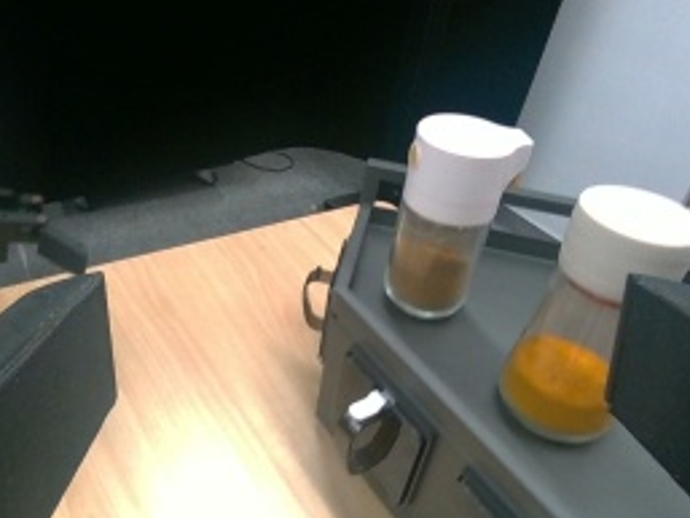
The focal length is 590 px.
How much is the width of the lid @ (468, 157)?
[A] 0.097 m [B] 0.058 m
[B] 0.058 m

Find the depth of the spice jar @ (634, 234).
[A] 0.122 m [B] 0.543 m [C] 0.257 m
[C] 0.257 m

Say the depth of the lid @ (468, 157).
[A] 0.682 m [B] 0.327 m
[B] 0.327 m

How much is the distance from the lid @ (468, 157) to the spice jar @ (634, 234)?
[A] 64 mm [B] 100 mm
[B] 100 mm

